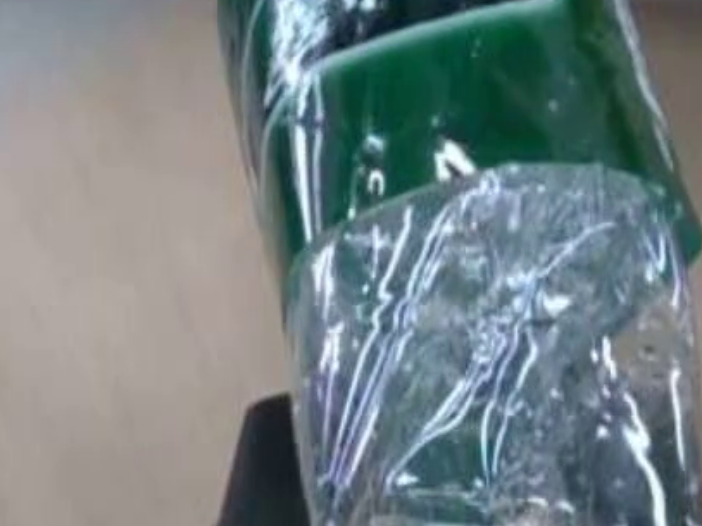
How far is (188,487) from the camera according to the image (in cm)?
44.4

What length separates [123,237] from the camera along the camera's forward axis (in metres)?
0.642

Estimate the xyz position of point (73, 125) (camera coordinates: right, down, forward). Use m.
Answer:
(-0.250, -0.092, 0.790)

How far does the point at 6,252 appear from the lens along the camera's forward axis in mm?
627

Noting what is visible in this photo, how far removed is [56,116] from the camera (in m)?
0.810

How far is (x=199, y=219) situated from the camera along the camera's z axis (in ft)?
2.163

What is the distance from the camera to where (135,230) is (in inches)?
25.46

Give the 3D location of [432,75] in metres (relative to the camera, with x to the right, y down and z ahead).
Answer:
(0.012, -0.020, 0.123)

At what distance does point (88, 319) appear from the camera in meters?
0.561

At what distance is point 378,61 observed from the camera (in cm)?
12.5

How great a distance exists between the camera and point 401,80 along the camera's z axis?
12.3 centimetres
